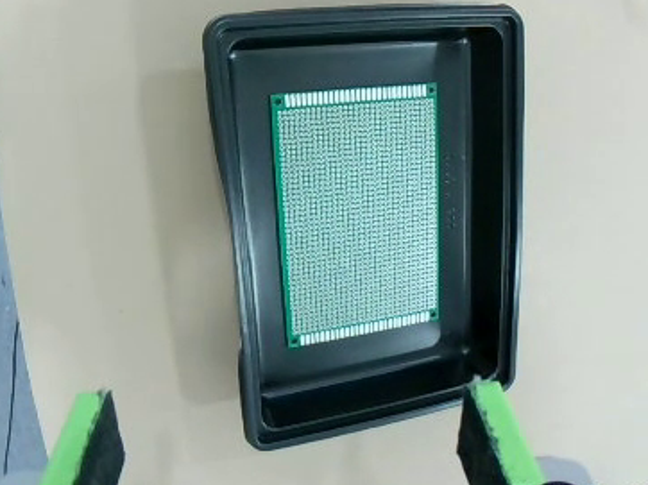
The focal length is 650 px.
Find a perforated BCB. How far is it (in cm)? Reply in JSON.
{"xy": [360, 215], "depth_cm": 29.6}
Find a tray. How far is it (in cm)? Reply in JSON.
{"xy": [493, 194], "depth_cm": 29.0}
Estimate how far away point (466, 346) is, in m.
0.325
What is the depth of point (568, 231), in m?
0.337
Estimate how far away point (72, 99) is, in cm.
25.4
